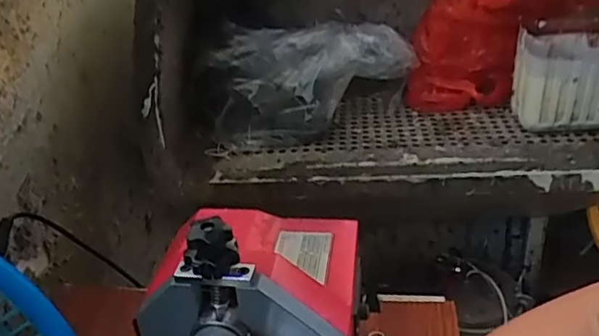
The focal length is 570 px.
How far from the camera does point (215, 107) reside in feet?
3.623

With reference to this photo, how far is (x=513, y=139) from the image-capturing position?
1025 mm

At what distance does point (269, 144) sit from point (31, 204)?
0.430 meters

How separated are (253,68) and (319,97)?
14.7 centimetres

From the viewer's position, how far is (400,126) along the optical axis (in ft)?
3.880

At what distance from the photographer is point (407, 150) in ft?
3.419

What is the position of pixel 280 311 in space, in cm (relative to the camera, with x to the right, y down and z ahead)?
(-1.7, 12.8, 50.7)

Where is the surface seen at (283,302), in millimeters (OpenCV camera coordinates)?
(-14, 119, 502)

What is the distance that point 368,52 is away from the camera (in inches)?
42.48

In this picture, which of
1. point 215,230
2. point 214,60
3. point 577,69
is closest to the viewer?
point 215,230

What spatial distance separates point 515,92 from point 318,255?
0.556 m

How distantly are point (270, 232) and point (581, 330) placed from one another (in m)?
0.405

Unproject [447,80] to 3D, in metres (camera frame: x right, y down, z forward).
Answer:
(0.294, -0.175, 1.129)

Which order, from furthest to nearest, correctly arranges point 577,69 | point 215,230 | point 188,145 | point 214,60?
point 214,60, point 188,145, point 577,69, point 215,230

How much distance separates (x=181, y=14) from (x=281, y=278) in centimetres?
65.4

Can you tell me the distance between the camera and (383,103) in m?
1.235

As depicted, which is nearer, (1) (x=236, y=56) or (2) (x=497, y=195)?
(2) (x=497, y=195)

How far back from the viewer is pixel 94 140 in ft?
3.759

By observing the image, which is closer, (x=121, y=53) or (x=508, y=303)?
(x=121, y=53)

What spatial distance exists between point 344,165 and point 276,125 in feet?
0.555

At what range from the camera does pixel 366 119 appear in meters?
1.202

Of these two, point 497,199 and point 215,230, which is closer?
point 215,230

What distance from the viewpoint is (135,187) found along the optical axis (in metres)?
1.255
